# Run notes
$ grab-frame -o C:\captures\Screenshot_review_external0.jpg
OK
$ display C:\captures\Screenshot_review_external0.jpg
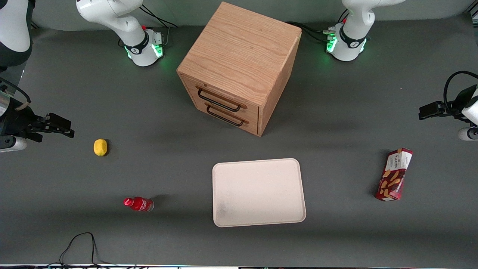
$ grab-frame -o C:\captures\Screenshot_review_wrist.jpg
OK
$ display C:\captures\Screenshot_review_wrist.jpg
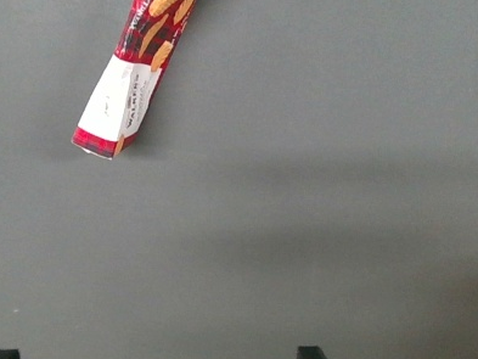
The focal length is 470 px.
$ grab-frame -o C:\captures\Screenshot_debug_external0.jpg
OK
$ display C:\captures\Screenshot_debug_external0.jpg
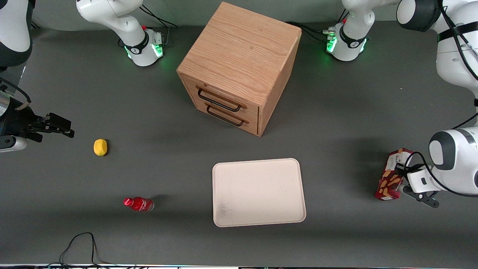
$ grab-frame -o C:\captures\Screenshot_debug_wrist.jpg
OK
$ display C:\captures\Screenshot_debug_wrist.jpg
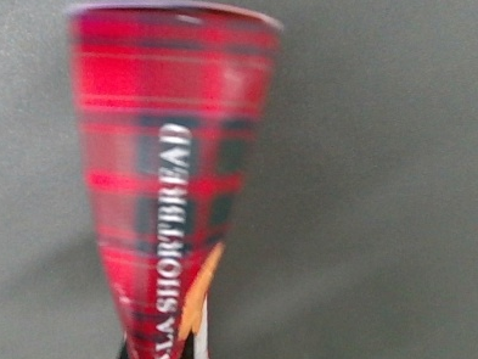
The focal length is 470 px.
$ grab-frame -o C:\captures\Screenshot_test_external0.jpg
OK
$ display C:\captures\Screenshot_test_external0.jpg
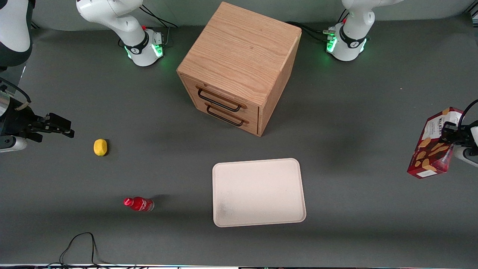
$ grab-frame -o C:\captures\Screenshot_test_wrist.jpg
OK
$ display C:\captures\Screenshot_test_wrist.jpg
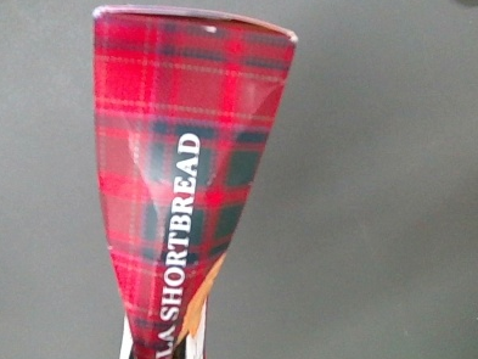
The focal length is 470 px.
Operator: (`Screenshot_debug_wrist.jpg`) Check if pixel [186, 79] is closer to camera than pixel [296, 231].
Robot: Yes.
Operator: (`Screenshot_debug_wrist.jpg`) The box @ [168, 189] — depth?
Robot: The camera is 10.9 cm from the box @ [168, 189].
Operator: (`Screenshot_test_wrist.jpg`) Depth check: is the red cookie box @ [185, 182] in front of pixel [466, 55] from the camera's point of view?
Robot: Yes.
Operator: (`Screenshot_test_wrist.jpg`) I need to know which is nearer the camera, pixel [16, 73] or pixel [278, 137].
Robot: Looks like pixel [16, 73].
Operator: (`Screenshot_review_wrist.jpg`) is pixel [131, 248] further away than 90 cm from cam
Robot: No.
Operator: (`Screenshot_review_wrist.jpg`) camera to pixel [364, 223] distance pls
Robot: The camera is 56.4 cm from pixel [364, 223].
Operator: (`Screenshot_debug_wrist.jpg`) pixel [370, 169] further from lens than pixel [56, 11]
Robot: Yes.
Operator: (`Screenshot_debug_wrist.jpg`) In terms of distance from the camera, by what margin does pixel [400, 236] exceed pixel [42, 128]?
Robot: Pixel [400, 236] is 5.2 cm farther back.
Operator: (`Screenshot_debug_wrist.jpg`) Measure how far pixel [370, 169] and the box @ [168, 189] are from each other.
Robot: Estimated: 13.9 cm.
